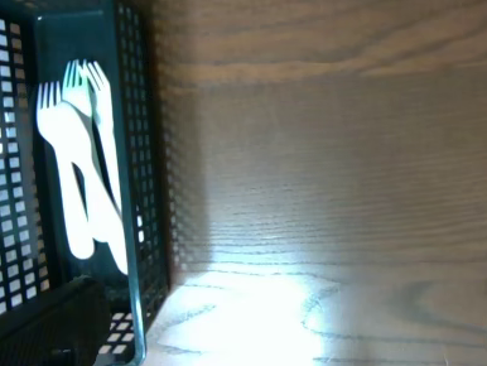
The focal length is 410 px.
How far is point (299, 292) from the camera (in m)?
0.364
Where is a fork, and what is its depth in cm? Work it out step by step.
Position in the image: (80, 241)
Edge pixels: (43, 83), (80, 258)
Apparent size = sqrt((80 - 43)^2 + (258 - 83)^2) = 179 px
True size: about 15.7 cm
Depth = focal length * true size / apparent size = 410 * 15.7 / 179 = 36.0 cm
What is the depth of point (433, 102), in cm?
34.0
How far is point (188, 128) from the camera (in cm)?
35.7
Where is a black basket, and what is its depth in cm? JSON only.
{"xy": [32, 10], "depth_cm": 33.7}
